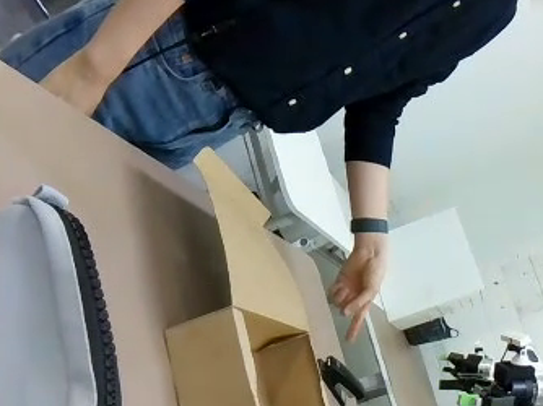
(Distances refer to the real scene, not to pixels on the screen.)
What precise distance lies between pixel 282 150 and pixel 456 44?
722 mm

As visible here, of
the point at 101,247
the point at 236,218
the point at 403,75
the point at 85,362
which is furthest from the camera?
the point at 403,75

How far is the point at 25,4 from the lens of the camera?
6.485ft

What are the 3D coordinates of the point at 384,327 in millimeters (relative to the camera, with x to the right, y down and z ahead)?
(436, 479, 2220)

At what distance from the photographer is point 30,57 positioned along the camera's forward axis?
744 mm

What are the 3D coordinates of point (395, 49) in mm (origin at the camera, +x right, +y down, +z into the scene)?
(158, -203, 742)

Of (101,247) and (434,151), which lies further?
(434,151)

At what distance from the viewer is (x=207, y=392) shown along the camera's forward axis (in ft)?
1.869

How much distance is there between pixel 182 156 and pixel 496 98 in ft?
7.658

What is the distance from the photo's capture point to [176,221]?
74.7 centimetres

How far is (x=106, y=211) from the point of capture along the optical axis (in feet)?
1.969

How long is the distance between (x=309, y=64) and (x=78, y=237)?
433 millimetres

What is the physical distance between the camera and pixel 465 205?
341.0 centimetres

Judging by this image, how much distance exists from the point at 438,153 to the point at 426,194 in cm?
41.9

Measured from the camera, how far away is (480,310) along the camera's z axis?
3.219 meters

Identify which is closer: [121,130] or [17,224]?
[17,224]

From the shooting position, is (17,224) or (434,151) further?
(434,151)

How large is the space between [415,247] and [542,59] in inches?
45.16

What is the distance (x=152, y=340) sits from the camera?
23.12 inches

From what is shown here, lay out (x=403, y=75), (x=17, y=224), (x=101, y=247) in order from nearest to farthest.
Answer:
(x=17, y=224) → (x=101, y=247) → (x=403, y=75)

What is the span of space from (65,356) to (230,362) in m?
0.249

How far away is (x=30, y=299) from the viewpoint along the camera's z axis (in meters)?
0.368

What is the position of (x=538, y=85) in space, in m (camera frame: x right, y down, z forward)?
(1.334, -0.625, 2.740)
